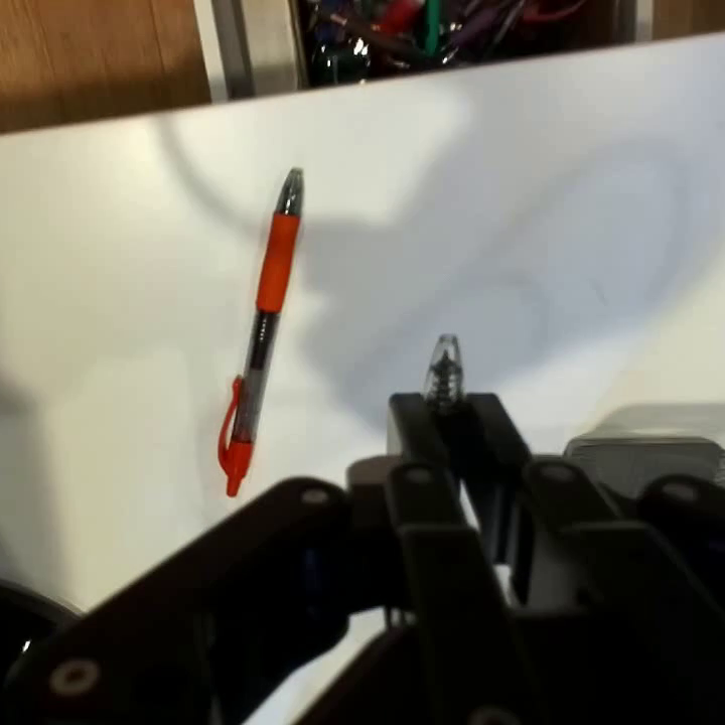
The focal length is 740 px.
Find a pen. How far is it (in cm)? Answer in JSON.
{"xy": [277, 265], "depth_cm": 28.0}
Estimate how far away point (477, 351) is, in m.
0.309
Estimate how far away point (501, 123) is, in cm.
27.4
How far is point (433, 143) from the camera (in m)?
0.276
